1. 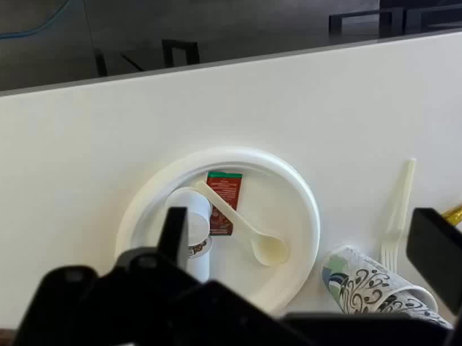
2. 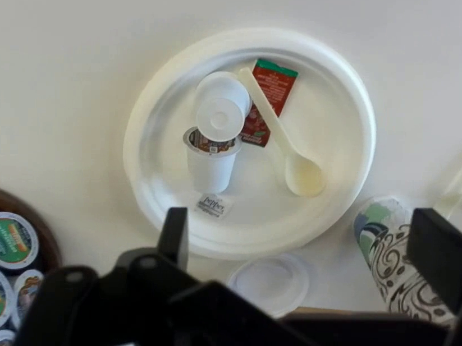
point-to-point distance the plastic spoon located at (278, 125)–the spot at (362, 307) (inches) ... 11.5
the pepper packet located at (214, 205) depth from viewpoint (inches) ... 15.9
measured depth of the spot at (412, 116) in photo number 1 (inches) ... 19.1
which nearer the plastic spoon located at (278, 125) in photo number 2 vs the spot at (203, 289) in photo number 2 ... spot at (203, 289) in photo number 2
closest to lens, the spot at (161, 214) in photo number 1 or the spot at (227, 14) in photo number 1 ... spot at (161, 214) in photo number 1
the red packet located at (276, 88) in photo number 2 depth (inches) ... 13.8
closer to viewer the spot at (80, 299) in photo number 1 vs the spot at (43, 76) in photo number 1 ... spot at (80, 299) in photo number 1
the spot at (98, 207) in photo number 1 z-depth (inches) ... 16.0
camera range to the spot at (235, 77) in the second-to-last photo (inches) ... 16.1
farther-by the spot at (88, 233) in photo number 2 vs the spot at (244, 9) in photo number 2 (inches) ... 3.2
